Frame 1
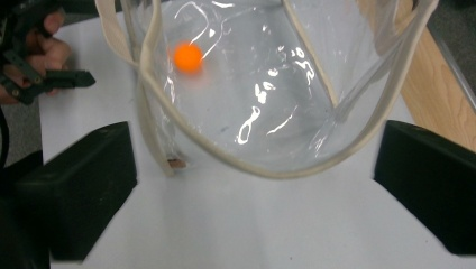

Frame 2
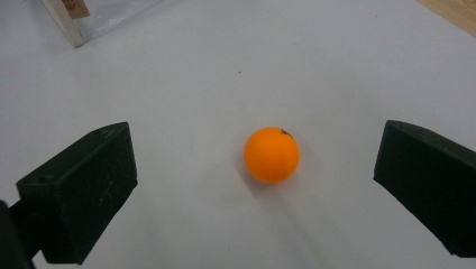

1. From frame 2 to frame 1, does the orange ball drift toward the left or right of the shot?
Left
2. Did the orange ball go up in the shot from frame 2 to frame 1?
Yes
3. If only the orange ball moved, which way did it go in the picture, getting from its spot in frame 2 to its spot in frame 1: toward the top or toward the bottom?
Toward the top
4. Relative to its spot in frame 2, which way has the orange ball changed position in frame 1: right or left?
Left
